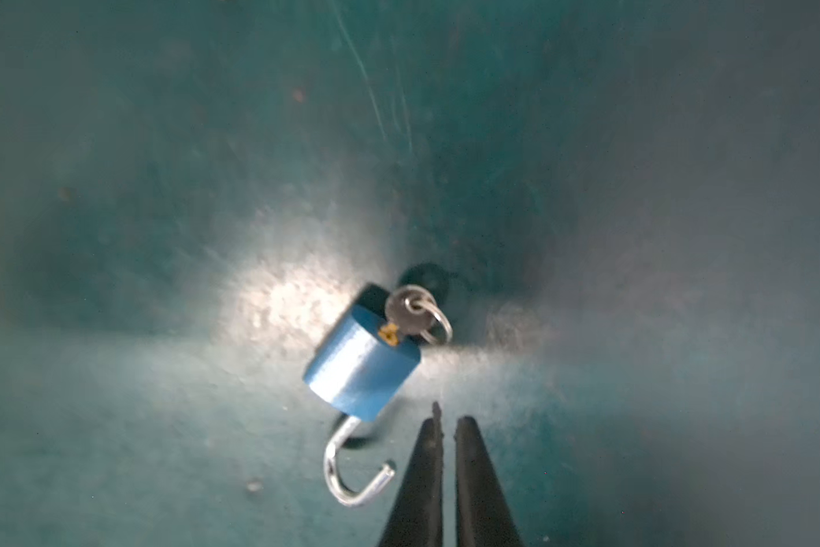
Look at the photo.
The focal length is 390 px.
What 3D move, in the hand's own frame, puts the fingertips on the small silver key @ (408, 313)? Measure in centimetres. 1.1 centimetres to the left / 1.6 centimetres up / 2.5 centimetres forward
How far is the small blue padlock @ (362, 363) from where the picture was taken? Measure in centimetres. 10.8 centimetres
Checking alignment with the small blue padlock @ (362, 363): does the arm go left or right? left
